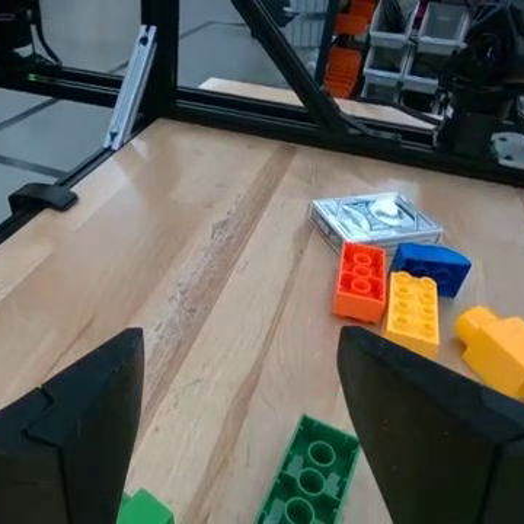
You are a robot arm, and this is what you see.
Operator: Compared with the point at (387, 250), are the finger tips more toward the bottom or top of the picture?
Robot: Bottom
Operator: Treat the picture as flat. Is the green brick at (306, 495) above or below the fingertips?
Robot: Below
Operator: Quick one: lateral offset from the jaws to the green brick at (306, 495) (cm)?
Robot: Right by 4.0 centimetres
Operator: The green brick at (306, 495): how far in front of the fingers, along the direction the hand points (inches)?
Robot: 2.6 inches
